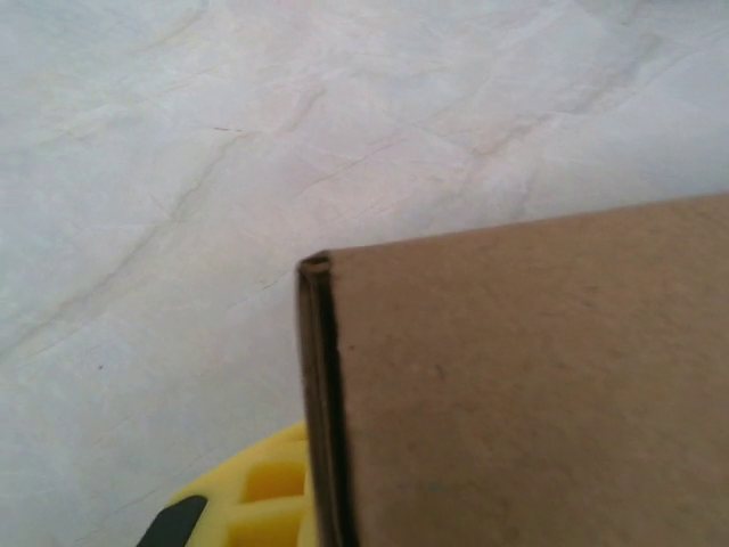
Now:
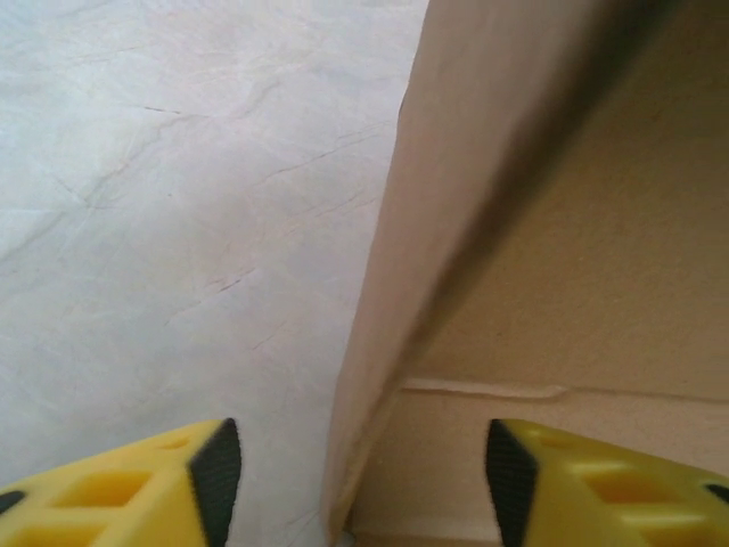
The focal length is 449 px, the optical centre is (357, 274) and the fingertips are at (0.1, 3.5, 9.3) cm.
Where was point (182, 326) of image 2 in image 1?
[235, 317]
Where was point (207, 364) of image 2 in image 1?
[250, 346]
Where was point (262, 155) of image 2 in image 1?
[303, 167]
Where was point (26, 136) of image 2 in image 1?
[133, 162]
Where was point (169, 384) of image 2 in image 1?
[224, 359]
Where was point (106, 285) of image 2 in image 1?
[185, 284]
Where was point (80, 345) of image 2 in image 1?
[169, 329]
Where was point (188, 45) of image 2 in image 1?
[250, 60]
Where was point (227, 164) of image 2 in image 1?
[274, 178]
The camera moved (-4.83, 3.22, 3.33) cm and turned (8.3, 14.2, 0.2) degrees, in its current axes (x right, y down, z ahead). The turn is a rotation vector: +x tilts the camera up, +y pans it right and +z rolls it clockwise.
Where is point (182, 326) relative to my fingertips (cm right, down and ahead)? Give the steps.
In image 1: (235, 317)
Lens distortion: small
Corrected for the turn = (235, 317) rotated by (-8.3, -14.2, -0.2) degrees = (99, 394)
Shift in x = 99 - 182 = -83 px
Pixels from centre = 99 - 357 = -258 px
Depth = (focal length * move right - pixels from centre * move ahead) / shift = (449 * (-4.83) - (-258) * 3.33) / (-83) = (-2168.67 - (-859.14)) / (-83) = -1309.53 / (-83) = 15.8 cm
Right of the camera = (x - centre x) * depth / focal length = (182 - 357) * 15.8 / 449 = -6.2 cm
Down from the camera = (y - centre y) * depth / focal length = (326 - 274) * 15.8 / 449 = 1.8 cm
Offset = (right, down, depth) - fingertips = (-6.2, 1.8, 15.8) - (0.1, 3.5, 9.3) = (-6.3, -1.7, 6.5) cm
Between the fingers? no
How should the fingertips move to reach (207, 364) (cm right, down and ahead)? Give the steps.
In image 1: (250, 346)
Lens distortion: small
Corrected for the turn = (250, 346) rotated by (-8.3, -14.2, -0.2) degrees = (116, 427)
Shift in x = 116 - 207 = -91 px
Pixels from centre = 116 - 357 = -241 px
Depth = (focal length * move right - pixels from centre * move ahead) / shift = (449 * (-4.83) - (-241) * 3.33) / (-91) = (-2168.67 - (-802.53)) / (-91) = -1366.14 / (-91) = 15.0 cm
Right of the camera = (x - centre x) * depth / focal length = (207 - 357) * 15.0 / 449 = -5.0 cm
Down from the camera = (y - centre y) * depth / focal length = (364 - 274) * 15.0 / 449 = 3.0 cm
Offset = (right, down, depth) - fingertips = (-5.0, 3.0, 15.0) - (0.1, 3.5, 9.3) = (-5.1, -0.5, 5.7) cm
Between the fingers? no
